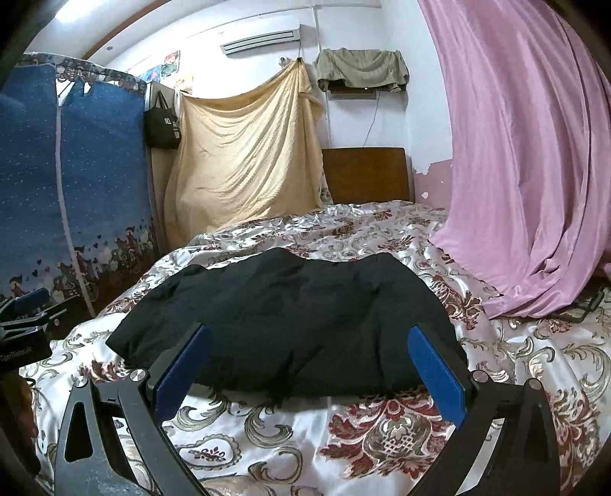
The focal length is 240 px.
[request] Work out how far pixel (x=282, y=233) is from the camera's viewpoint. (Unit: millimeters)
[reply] Roughly 1109 mm.
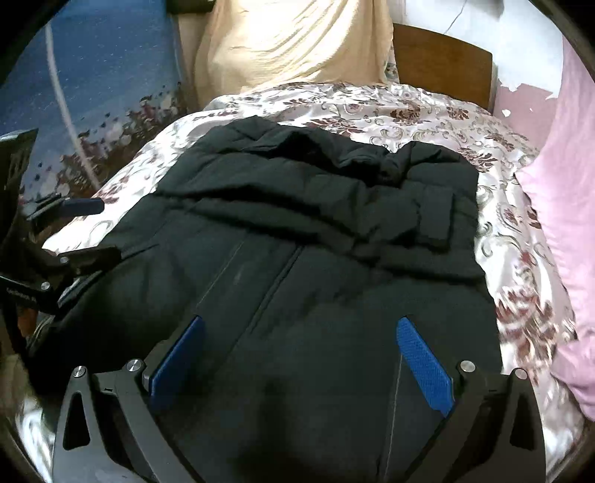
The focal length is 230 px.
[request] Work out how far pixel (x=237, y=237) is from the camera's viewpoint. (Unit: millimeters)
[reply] Roughly 250 mm.
